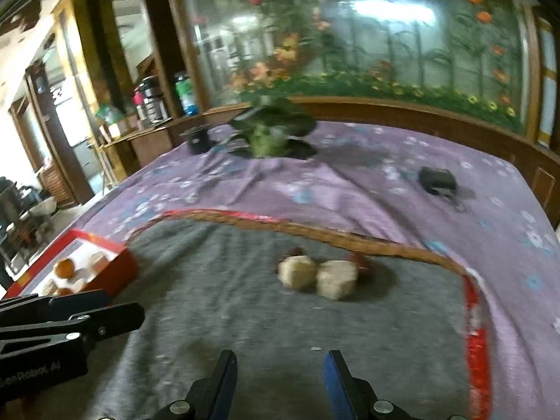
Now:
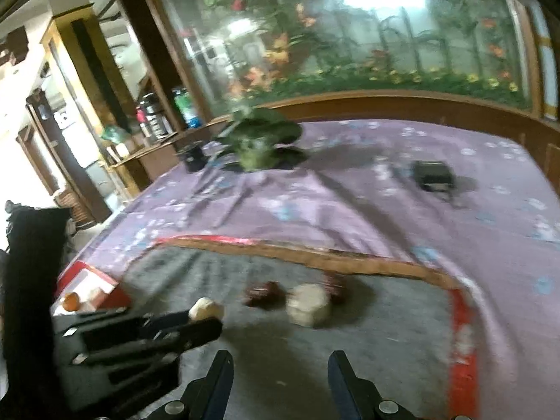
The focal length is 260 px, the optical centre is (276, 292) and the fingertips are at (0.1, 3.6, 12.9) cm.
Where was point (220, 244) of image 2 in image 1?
[238, 219]
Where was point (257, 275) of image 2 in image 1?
[282, 250]
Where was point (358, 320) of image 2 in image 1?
[383, 295]
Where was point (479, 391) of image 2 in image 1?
[489, 360]
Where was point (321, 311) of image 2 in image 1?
[349, 286]
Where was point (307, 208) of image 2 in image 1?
[325, 195]
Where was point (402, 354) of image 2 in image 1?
[424, 325]
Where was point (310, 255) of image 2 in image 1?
[334, 235]
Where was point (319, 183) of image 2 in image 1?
[334, 174]
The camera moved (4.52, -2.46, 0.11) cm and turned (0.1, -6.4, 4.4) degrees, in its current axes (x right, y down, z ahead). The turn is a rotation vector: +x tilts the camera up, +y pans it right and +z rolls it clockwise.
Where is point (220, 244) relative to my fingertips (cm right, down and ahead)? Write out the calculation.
Same point in image 1: (238, 219)
Lens distortion: small
Without the rotation = (238, 219) rotated by (-0.1, 6.4, -4.4) degrees = (262, 222)
Parallax in x = 262 − 220 = 42 px
Pixels from centre = 262 − 276 = -14 px
Depth = (focal length × move right − pixels from centre × move ahead) ÷ parallax = (260 × 4.52 − (-14) × 0.11) ÷ 42 = (1175.2 − (-1.54)) ÷ 42 = 1176.74 ÷ 42 = 28.0 cm
Right of the camera ≈ -6.3 cm
Down from the camera ≈ -5.3 cm
Offset = (right, down, depth) − fingertips = (-6.3, -5.3, 28.0) − (0.1, 3.6, 12.9) = (-6.4, -8.9, 15.1) cm
Would the fingertips close on that exact spot? no
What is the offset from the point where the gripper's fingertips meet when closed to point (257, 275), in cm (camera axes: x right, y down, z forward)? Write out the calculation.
Same point in image 1: (282, 250)
Lens distortion: small
Without the rotation = (282, 250) rotated by (-0.1, 6.4, -4.4) degrees = (308, 249)
Parallax in x = 308 − 257 = 51 px
Pixels from centre = 308 − 276 = 32 px
Depth = (focal length × move right − pixels from centre × move ahead) ÷ parallax = (260 × 4.52 − 32 × 0.11) ÷ 51 = (1175.2 − 3.52) ÷ 51 = 1171.68 ÷ 51 = 23.0 cm
Right of the camera = (x − centre x) × depth ÷ focal length = (257 − 276) × 23.0 ÷ 260 = -1.7 cm
Down from the camera = (y − centre y) × depth ÷ focal length = (275 − 292) × 23.0 ÷ 260 = -1.5 cm
Offset = (right, down, depth) − fingertips = (-1.7, -1.5, 23.0) − (0.1, 3.6, 12.9) = (-1.8, -5.1, 10.1) cm
Would the fingertips close on that exact spot? no
